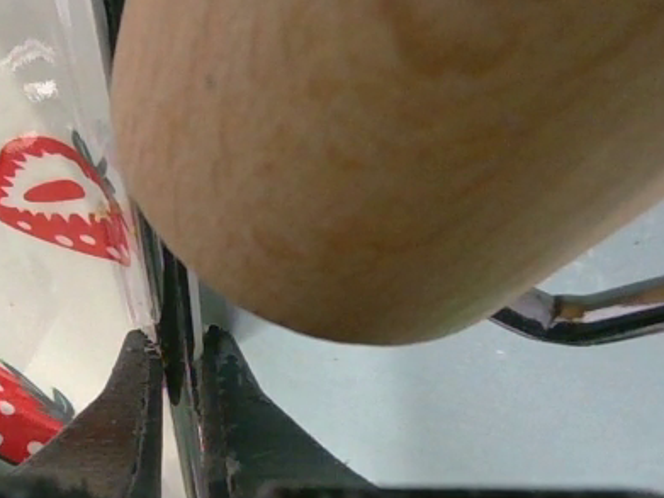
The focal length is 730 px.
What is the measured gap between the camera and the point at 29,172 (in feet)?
0.405

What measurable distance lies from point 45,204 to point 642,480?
11.5 centimetres

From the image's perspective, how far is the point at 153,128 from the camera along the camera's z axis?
5.1 centimetres

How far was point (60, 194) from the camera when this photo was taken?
125 millimetres

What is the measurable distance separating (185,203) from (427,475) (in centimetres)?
12.9

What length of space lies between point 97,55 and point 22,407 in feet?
0.565

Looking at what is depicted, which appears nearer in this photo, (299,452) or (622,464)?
(299,452)

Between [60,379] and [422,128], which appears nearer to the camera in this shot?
[422,128]

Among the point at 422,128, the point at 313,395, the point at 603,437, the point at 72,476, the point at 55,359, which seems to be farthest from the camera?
the point at 55,359

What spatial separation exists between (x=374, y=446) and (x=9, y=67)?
10.8 cm

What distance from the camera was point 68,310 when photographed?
162mm

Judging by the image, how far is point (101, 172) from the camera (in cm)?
11.6

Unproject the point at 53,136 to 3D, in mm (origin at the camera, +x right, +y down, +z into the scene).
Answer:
(-45, -18, 113)

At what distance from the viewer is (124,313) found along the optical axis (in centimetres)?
15.2

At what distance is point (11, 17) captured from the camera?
9.5 cm

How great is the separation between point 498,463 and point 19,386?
14.5 cm

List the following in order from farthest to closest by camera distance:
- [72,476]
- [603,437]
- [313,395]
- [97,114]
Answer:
[313,395], [603,437], [97,114], [72,476]

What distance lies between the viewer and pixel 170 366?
0.378ft

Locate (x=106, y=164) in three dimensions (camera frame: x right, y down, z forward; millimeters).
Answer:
(-36, -14, 113)

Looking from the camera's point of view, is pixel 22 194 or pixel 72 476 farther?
pixel 22 194

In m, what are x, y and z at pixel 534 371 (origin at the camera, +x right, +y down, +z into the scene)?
(0.030, 0.019, 0.120)

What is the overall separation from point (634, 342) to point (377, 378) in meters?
0.047

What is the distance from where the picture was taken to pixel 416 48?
1.52 inches
